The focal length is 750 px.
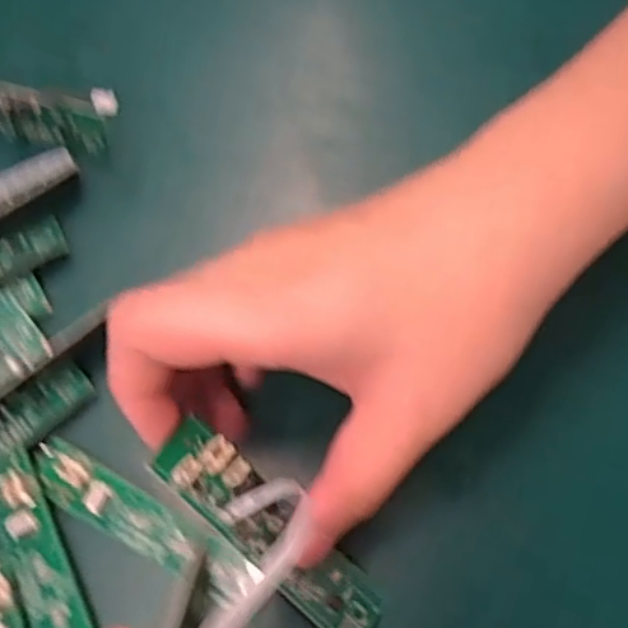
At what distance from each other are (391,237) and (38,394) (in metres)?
0.133

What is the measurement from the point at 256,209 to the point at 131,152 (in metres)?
0.054

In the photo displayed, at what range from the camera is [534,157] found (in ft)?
0.674

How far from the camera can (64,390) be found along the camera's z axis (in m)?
0.249

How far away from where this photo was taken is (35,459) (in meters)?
0.242

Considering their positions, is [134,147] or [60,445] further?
[134,147]

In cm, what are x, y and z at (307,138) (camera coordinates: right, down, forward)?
(-0.2, -6.6, 28.8)

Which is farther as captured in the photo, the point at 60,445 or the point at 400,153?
the point at 400,153

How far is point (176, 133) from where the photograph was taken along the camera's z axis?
0.966 ft

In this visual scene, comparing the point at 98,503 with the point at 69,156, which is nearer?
the point at 98,503

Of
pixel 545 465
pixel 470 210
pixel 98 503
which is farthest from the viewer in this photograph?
pixel 545 465

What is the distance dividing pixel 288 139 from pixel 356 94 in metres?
0.034

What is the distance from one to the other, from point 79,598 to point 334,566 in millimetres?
79

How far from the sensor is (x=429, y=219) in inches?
7.65

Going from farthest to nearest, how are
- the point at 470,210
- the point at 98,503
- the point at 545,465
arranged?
the point at 545,465, the point at 98,503, the point at 470,210

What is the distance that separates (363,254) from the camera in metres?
0.185

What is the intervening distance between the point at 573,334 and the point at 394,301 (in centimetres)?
11.8

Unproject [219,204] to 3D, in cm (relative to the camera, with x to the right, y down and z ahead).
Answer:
(-3.5, -4.1, 28.7)

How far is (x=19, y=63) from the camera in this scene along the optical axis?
1.008 feet

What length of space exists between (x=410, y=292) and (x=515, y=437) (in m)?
0.109

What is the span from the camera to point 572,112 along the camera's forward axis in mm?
215

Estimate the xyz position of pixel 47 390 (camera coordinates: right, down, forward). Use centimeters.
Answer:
(-8.8, 2.5, 24.9)

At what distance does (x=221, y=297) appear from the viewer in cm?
18.2
